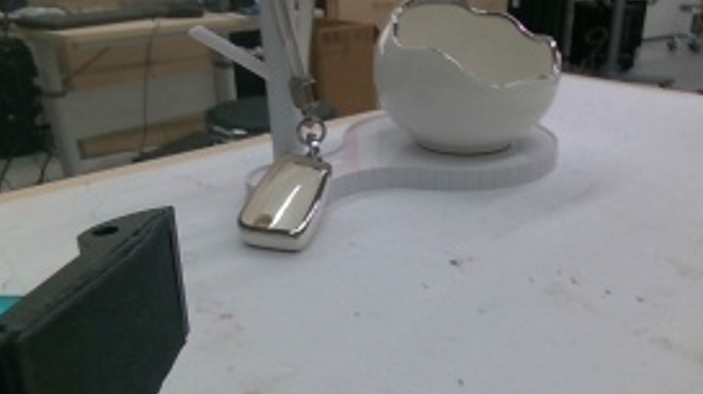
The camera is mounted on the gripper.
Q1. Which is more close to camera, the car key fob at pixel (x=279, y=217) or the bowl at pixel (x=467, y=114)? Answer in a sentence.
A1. Checking the car key fob at pixel (x=279, y=217) against the bowl at pixel (x=467, y=114), the one with less depth is the car key fob.

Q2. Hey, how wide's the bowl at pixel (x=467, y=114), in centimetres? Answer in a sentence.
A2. In reality, the bowl at pixel (x=467, y=114) is 12.5 cm wide.

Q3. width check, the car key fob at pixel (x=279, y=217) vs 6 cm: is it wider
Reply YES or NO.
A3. NO.

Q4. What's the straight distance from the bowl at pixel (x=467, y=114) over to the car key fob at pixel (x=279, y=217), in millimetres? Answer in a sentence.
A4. The estimated distance from the car key fob at pixel (x=279, y=217) to the bowl at pixel (x=467, y=114) is 143 mm.

